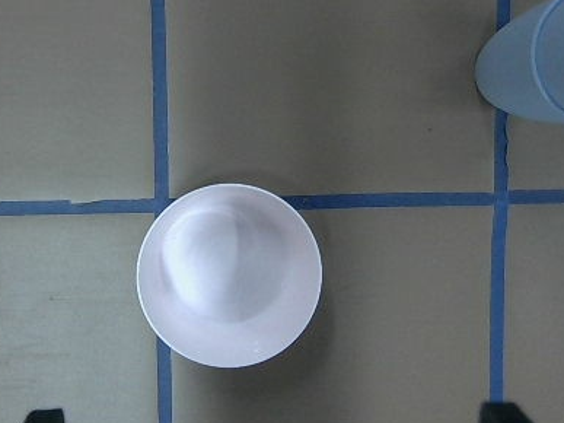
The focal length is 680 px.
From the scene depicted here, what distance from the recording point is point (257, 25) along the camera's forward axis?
0.465m

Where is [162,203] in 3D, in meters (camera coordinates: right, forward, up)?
(-0.084, 0.470, 0.006)

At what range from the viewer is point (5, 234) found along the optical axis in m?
0.459

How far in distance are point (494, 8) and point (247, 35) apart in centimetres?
17.5

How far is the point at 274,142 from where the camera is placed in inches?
18.72

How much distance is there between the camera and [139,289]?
16.88 inches

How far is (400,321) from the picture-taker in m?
0.501

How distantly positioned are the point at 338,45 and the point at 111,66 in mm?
159

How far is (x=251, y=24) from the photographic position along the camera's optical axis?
0.464m

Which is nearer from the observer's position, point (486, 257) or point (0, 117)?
point (0, 117)

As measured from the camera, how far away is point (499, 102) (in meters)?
0.461

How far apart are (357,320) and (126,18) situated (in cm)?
26.9

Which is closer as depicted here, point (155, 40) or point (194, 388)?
point (155, 40)

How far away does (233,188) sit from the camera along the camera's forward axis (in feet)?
1.437

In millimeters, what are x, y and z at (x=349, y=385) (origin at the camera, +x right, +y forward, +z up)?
(48, 502, -125)

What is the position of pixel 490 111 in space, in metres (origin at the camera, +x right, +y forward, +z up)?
(0.146, 0.492, 0.071)

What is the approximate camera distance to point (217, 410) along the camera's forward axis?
0.492 meters

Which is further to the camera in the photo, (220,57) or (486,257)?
(486,257)

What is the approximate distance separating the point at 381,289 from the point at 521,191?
0.398 ft

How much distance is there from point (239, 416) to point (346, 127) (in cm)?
22.1

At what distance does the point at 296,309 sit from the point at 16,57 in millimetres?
257
